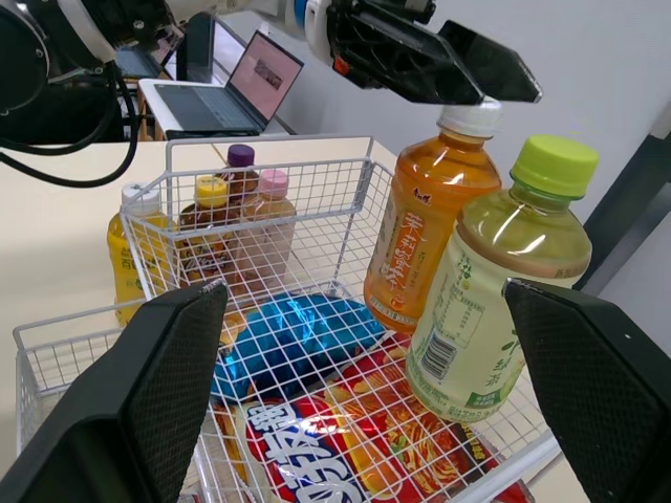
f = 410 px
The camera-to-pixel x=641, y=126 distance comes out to 64 cm.
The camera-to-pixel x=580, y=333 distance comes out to 7 cm.
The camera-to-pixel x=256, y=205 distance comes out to 41 cm.
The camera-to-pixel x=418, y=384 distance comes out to 23 cm.
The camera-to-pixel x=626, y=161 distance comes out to 66 cm.
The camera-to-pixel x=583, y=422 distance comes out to 7 cm.
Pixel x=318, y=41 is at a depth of 22 cm.
